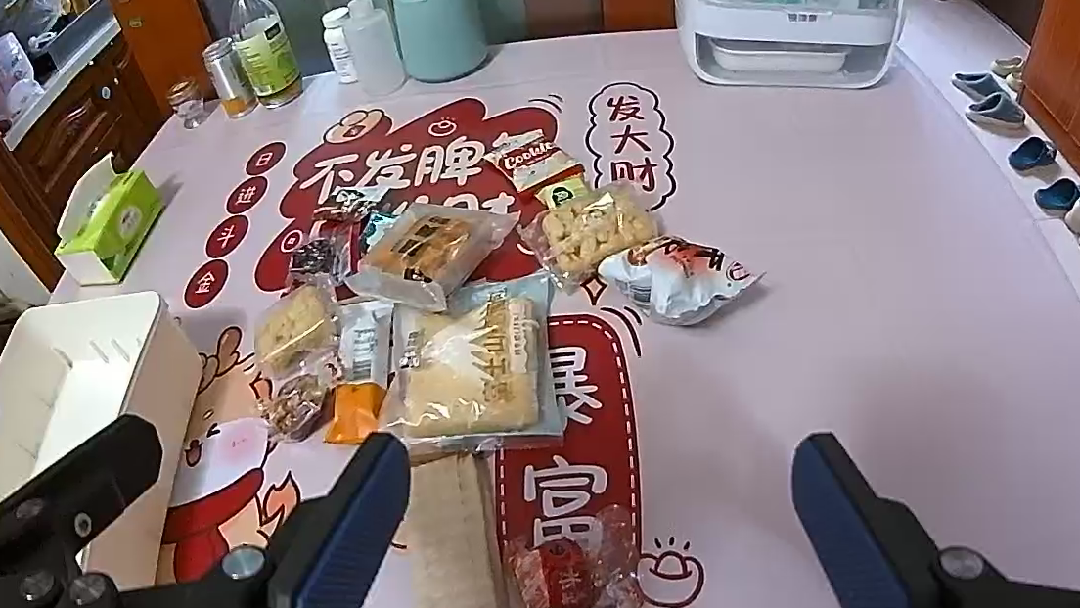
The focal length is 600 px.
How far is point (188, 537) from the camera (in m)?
0.343
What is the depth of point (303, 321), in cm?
43.4
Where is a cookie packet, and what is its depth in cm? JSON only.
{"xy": [677, 282], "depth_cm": 39.9}
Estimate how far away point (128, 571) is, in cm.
28.6
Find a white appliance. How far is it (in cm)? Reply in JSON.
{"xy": [840, 30], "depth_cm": 56.8}
